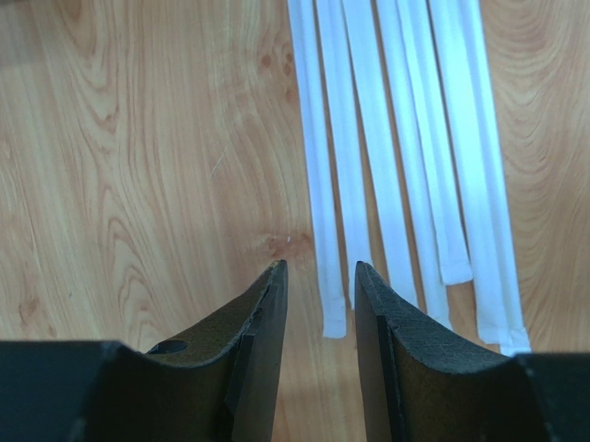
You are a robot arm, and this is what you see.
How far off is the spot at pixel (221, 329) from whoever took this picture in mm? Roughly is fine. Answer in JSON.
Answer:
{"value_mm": 86}
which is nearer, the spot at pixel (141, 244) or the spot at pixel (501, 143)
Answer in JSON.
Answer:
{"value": "spot at pixel (501, 143)"}
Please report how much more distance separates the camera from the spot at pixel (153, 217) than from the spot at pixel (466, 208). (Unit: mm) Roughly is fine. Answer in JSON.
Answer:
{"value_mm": 47}
